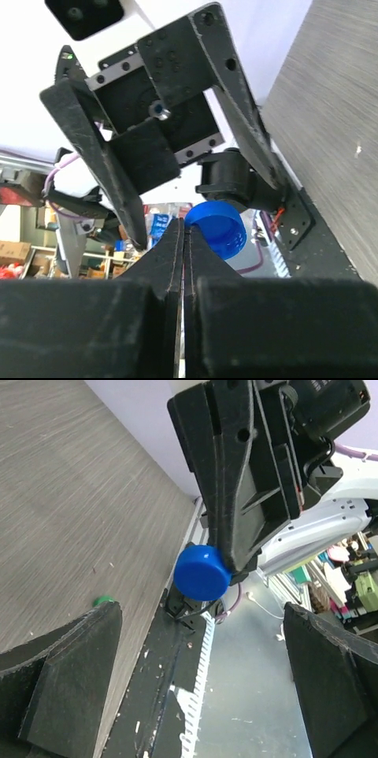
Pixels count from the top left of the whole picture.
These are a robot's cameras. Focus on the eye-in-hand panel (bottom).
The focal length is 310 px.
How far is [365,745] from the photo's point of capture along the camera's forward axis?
73 millimetres

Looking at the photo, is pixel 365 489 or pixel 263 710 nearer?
pixel 365 489

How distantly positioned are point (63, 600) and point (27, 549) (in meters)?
0.07

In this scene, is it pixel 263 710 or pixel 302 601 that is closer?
pixel 263 710

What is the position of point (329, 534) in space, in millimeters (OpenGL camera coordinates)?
(230, 56, -491)

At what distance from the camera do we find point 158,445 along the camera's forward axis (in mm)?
721

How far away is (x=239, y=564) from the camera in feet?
0.52

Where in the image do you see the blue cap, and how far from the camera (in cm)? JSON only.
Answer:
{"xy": [202, 573], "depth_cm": 15.5}

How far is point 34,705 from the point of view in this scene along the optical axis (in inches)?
2.96

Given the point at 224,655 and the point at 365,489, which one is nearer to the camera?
the point at 365,489

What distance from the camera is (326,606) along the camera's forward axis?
1.80 metres

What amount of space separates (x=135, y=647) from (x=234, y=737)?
8.70 inches

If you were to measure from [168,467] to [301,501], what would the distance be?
0.59m

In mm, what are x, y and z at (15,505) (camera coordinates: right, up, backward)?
(-209, 77, -387)

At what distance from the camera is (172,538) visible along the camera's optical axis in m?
0.62

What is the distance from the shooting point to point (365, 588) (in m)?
3.84

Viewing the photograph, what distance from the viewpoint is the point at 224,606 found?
25.05 inches

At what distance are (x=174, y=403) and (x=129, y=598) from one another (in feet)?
1.02
